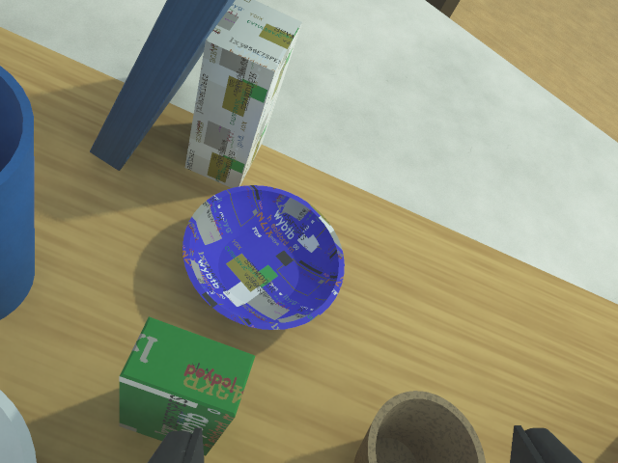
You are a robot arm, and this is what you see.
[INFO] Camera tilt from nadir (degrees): 37
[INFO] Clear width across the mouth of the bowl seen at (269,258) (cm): 7
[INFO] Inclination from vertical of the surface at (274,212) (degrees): 45
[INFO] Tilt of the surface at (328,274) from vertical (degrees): 39
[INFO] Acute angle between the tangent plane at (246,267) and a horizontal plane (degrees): 0
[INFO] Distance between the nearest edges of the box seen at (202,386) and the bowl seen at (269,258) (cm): 3
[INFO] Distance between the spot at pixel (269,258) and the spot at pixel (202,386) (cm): 12
